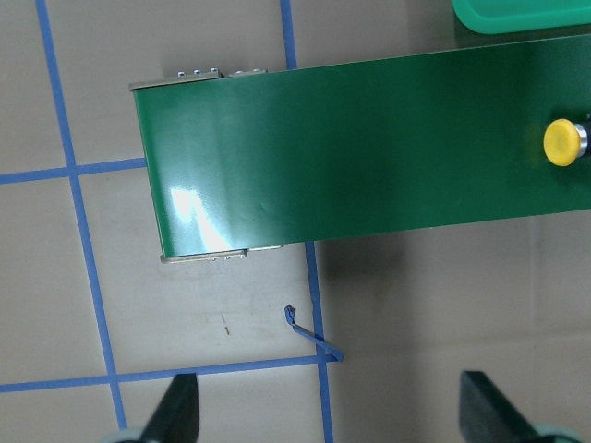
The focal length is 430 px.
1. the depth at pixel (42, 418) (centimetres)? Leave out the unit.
49.9
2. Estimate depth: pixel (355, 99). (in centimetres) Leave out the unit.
36.3
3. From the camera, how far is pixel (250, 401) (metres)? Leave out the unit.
0.493
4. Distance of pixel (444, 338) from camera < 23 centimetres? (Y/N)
N
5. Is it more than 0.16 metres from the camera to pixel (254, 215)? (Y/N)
Y
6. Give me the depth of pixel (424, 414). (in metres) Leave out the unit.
0.495
